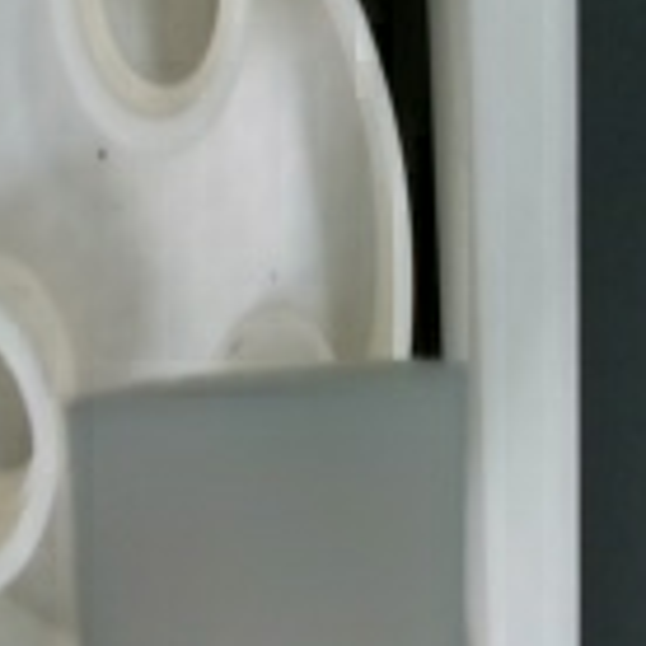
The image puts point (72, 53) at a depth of 13.6 centimeters.
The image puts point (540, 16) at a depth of 13.5 centimeters.
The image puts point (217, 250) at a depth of 15.8 centimeters.
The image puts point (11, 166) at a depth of 15.0 centimeters.
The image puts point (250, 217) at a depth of 15.9 centimeters.
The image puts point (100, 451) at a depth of 6.4 centimeters.
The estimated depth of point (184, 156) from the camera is 15.6 centimeters.
